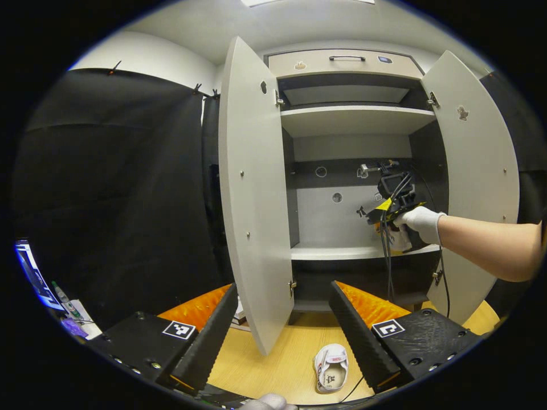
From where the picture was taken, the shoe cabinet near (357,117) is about 16.7 in away.
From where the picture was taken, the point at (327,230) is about 27.2 in away.
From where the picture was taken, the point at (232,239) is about 8.9 in away.
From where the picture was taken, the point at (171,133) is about 31.2 in away.
